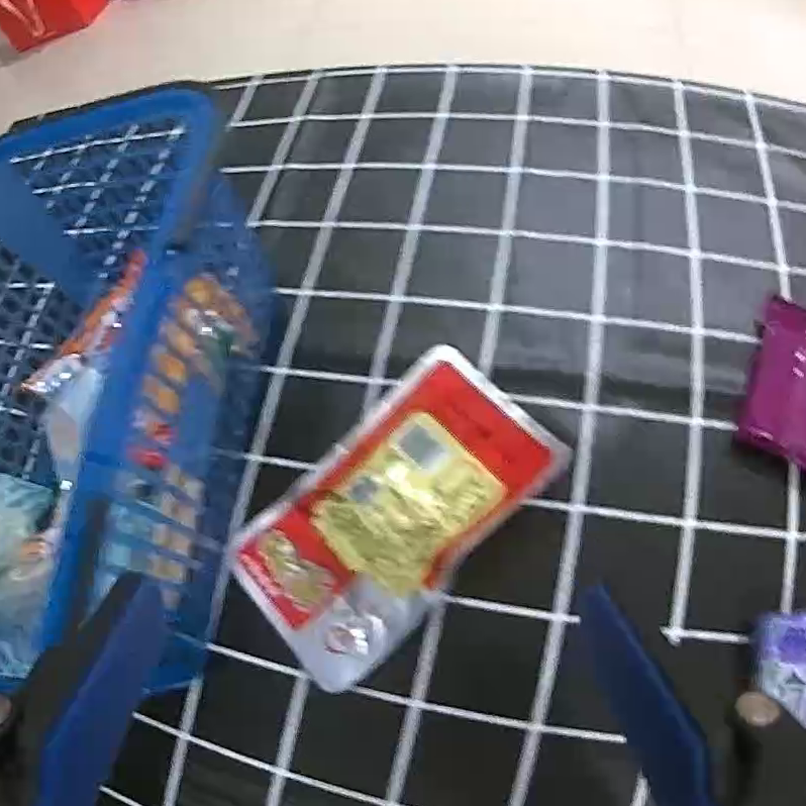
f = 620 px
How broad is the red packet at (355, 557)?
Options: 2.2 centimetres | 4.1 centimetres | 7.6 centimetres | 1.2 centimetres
7.6 centimetres
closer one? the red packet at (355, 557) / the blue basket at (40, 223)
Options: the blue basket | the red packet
the red packet
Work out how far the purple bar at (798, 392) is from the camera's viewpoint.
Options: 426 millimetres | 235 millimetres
235 millimetres
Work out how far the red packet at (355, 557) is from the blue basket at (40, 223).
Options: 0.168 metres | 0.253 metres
0.253 metres
